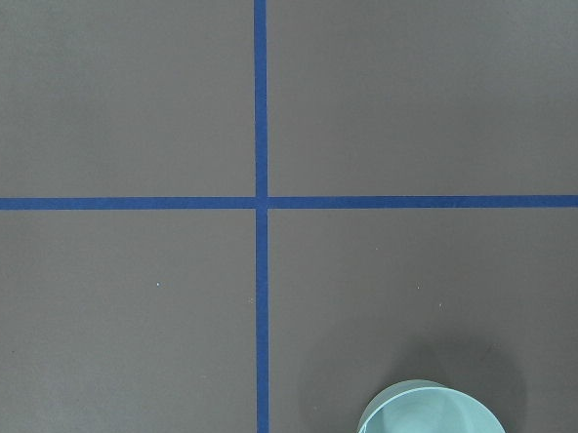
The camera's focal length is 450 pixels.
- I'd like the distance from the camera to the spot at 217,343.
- 0.382 metres.
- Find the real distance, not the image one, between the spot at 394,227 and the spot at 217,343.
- 0.178 metres.
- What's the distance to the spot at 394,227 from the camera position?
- 0.377 metres.
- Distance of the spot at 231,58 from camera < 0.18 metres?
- No.
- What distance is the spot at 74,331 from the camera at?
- 0.383 metres.
